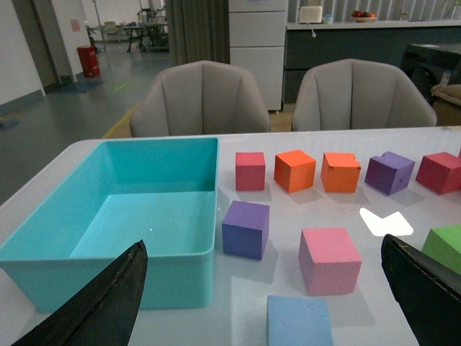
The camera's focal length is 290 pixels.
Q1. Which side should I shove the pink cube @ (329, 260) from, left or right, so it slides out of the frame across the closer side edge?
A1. left

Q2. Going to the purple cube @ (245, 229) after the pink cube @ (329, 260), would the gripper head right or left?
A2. left

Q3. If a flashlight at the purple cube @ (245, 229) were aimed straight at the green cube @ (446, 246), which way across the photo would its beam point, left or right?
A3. right

